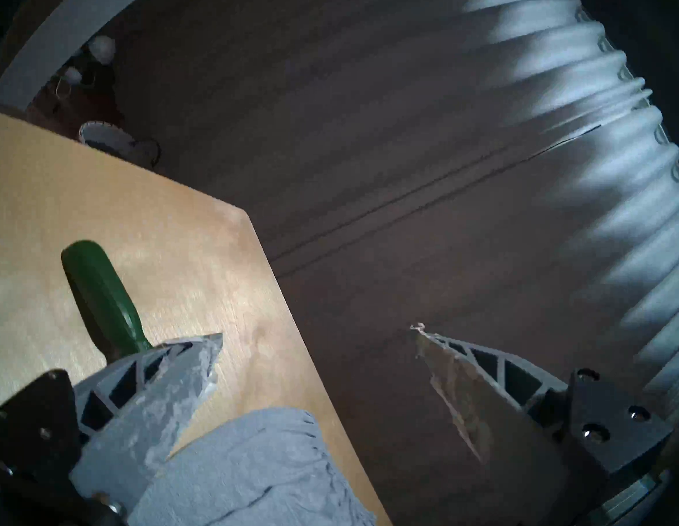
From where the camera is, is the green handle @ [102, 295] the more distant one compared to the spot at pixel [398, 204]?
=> no
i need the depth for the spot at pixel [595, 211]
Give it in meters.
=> approx. 1.118 m
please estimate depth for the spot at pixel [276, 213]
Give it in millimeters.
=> approx. 1250 mm
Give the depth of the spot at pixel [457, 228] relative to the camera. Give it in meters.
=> approx. 1.177 m
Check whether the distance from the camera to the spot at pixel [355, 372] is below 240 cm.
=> yes
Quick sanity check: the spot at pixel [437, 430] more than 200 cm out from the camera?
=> no
